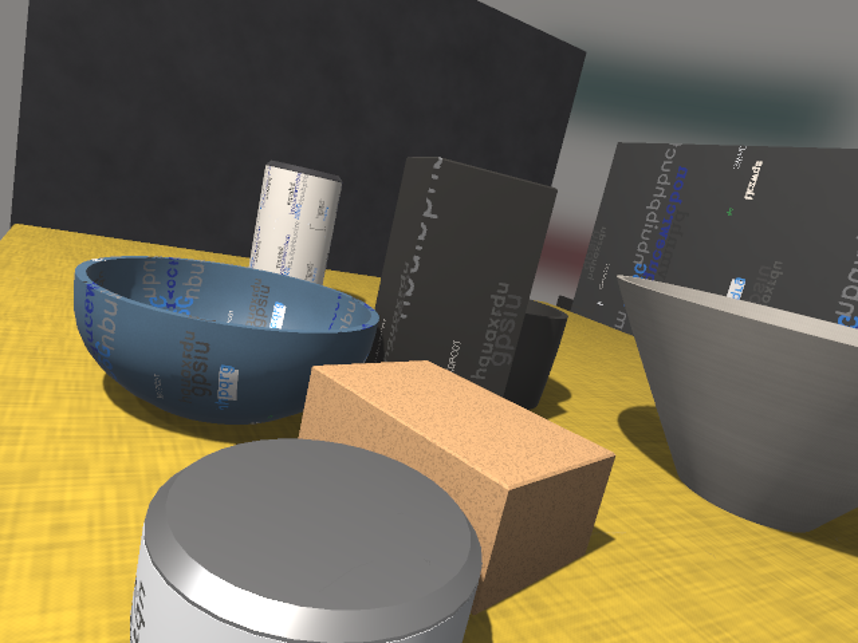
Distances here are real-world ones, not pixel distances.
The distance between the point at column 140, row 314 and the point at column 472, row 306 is 151 millimeters.
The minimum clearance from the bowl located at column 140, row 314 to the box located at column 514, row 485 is 6 millimeters.
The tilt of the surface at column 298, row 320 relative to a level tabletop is 71°.
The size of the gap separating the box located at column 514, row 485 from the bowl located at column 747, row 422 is 76 millimeters.
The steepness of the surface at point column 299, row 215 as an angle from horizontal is 90°.
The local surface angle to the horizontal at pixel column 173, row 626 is 90°.
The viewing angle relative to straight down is 79°.
